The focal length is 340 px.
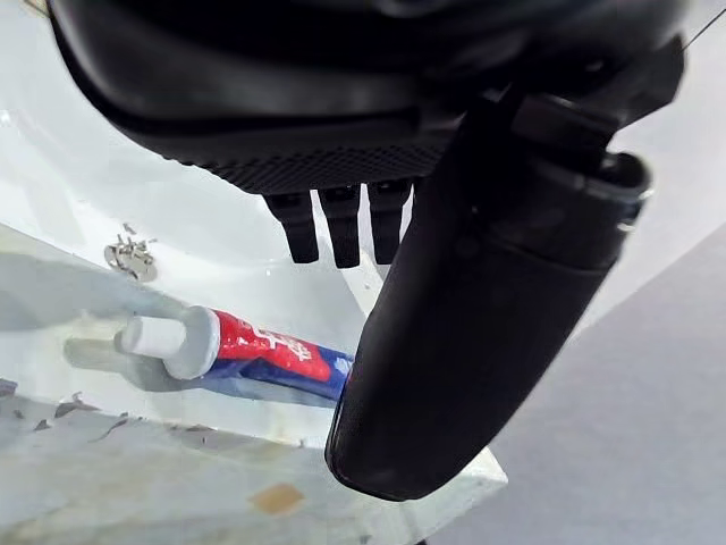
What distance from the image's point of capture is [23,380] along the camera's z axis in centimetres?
12.8

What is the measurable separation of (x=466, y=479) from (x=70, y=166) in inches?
21.13

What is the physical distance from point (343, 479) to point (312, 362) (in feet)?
0.473

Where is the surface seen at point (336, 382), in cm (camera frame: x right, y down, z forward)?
(-3.2, 6.8, 24.2)

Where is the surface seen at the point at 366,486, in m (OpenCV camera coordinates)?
(-0.003, 0.047, 0.080)

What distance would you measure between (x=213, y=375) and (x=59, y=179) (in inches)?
13.21

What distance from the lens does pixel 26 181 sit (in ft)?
1.031

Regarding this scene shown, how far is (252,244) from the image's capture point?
1.733 feet

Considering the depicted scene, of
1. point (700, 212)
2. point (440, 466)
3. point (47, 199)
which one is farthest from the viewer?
point (700, 212)

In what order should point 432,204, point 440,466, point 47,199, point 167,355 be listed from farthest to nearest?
point 47,199 > point 167,355 > point 440,466 > point 432,204

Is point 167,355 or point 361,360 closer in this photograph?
point 361,360

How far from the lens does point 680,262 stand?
94.3cm

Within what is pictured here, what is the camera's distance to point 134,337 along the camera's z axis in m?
0.147

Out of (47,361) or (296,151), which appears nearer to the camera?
(296,151)

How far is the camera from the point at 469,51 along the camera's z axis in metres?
0.044

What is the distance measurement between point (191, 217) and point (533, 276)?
0.519 meters

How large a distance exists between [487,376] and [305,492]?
9.99 inches

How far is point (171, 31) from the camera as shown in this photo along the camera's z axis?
4.2cm

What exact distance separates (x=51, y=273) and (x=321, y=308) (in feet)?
1.069

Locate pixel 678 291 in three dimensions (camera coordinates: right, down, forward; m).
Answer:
(0.795, 0.015, 0.918)

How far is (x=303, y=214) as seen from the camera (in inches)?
5.17

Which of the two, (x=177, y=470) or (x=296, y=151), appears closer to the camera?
(x=296, y=151)

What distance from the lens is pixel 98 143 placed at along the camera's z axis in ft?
1.276
